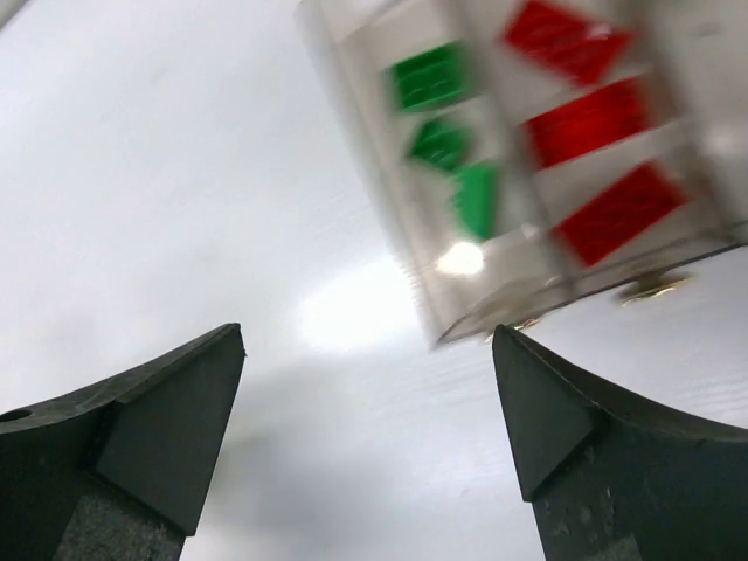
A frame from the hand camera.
> right or left: where does the red lego located at <639, 199> have to go to get to the dark green lego located at <429, 81>?
left
> Is the red lego located at <639, 199> over 0.05 metres wide?
no
> In this photo, which way must the red lego located at <639, 199> travel vertically to reach the dark green lego located at <429, 81>: up or down?
up
> Can you confirm whether the dark green lego located at <429, 81> is narrower than 0.1 metres?
yes
